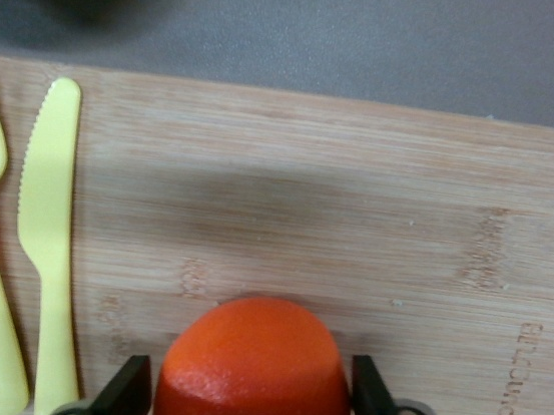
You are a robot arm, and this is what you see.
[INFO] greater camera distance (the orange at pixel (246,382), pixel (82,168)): Pixel (82,168)
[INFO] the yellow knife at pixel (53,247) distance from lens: 6in
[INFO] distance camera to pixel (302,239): 6in
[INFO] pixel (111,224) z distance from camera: 6in
